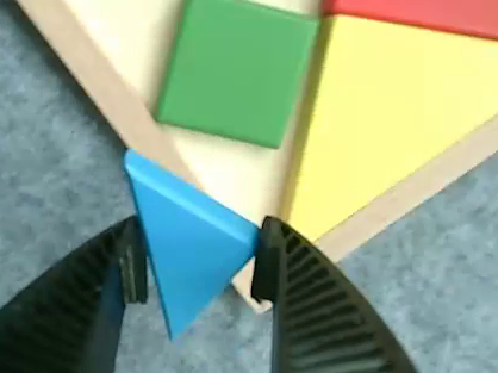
Checking: how far is the square wooden tray at <70, 29> from the yellow triangle at <403, 111>?
About 9.0 cm
From this vantage point, how far off is the square wooden tray?
About 13.6 cm
Estimate the real-world distance between the green square at <236, 67> and the light blue triangle at <194, 242>.
About 4.9 cm
Measure the width of the green square from the image.
About 3.5 cm
Which one is deeper in the image, the green square or the light blue triangle at <194, 242>?
The green square
What distance separates the yellow triangle at <403, 111> from the camera?
About 14.5 cm
